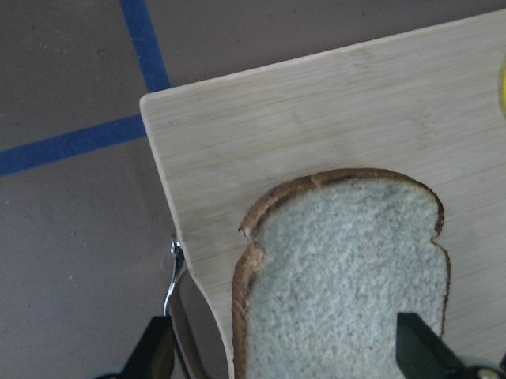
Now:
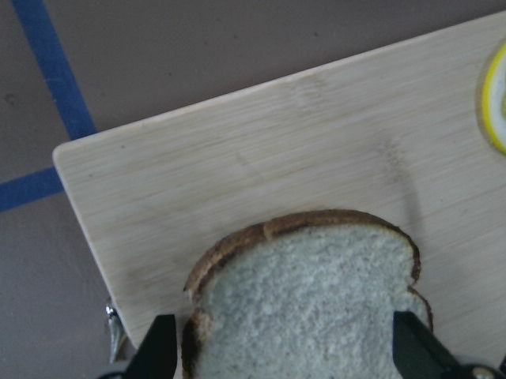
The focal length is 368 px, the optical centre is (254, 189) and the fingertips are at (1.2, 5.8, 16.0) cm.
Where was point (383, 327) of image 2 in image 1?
[408, 273]
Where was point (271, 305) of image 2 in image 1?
[315, 246]
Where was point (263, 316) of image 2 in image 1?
[307, 255]
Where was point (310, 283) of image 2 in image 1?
[349, 229]
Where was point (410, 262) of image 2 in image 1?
[435, 217]
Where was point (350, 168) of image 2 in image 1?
[388, 133]
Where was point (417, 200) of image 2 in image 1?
[442, 167]
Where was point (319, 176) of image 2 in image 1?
[361, 138]
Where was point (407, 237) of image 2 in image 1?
[434, 194]
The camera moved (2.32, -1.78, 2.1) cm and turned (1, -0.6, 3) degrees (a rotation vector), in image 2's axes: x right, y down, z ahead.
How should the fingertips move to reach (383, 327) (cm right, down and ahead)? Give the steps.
Same point in image 1: (408, 273)
Lens distortion: small
Without the rotation = (408, 273) rotated by (-1, 0.6, -3) degrees = (418, 272)
Disparity in y = 272 - 327 = -55 px
Pixels from centre = 272 - 189 = 83 px
Depth = (focal length * move down - pixels from centre * move ahead) / disparity = (368 * (-1.78) - 83 * 2.1) / (-55) = (-655.04 - 174.3) / (-55) = -829.34 / (-55) = 15.1 cm
Right of the camera = (x - centre x) * depth / focal length = (383 - 254) * 15.1 / 368 = 5.3 cm
Down from the camera = (y - centre y) * depth / focal length = (327 - 189) * 15.1 / 368 = 5.7 cm
Offset = (right, down, depth) - fingertips = (5.3, 5.7, 15.1) - (1.2, 5.8, 16.0) = (4.1, -0.1, -0.9) cm
Between the fingers? maybe
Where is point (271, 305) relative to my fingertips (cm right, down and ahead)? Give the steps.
Same point in image 1: (315, 246)
Lens distortion: small
Without the rotation = (315, 246) rotated by (-1, 0.6, -3) degrees = (322, 249)
Disparity in y = 249 - 305 = -56 px
Pixels from centre = 249 - 189 = 60 px
Depth = (focal length * move down - pixels from centre * move ahead) / disparity = (368 * (-1.78) - 60 * 2.1) / (-56) = (-655.04 - 126) / (-56) = -781.04 / (-56) = 13.9 cm
Right of the camera = (x - centre x) * depth / focal length = (271 - 254) * 13.9 / 368 = 0.6 cm
Down from the camera = (y - centre y) * depth / focal length = (305 - 189) * 13.9 / 368 = 4.4 cm
Offset = (right, down, depth) - fingertips = (0.6, 4.4, 13.9) - (1.2, 5.8, 16.0) = (-0.6, -1.4, -2.1) cm
Between the fingers? maybe
